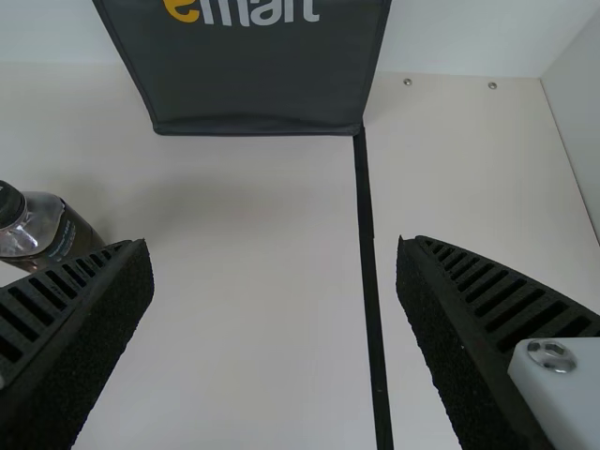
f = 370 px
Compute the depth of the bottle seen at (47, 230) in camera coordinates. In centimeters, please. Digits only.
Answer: 33.0
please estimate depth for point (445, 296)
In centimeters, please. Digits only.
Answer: 8.4
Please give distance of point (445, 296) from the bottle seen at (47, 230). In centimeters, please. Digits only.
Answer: 36.0
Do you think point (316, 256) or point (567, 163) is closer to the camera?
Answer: point (316, 256)
